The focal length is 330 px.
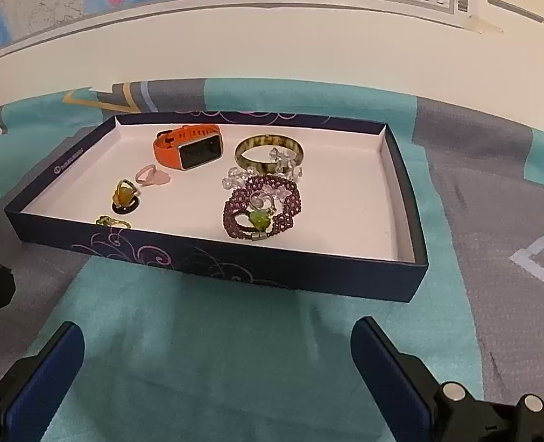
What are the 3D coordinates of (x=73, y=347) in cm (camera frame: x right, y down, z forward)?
(-6.4, 4.2, 8.8)

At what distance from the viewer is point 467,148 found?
0.345m

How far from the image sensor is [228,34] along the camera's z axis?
34.9cm

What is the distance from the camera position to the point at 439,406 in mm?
65

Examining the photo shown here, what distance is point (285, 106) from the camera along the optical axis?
1.207ft

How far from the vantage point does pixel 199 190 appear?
0.859 feet

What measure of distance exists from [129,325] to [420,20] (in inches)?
15.69

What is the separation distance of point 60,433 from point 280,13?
41.8 centimetres

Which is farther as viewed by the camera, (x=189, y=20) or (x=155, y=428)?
(x=189, y=20)

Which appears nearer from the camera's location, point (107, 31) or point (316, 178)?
point (316, 178)

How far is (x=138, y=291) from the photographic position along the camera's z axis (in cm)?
18.4

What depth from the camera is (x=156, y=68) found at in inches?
15.25

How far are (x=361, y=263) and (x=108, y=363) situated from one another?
0.141 meters

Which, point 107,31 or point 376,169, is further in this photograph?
point 107,31

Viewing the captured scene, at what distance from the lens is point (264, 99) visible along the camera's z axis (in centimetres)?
37.0

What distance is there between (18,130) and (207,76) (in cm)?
35.9

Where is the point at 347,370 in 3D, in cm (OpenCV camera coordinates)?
(3.9, 7.2, 14.7)

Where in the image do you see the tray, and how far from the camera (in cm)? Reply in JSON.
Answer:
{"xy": [214, 258], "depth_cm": 18.0}
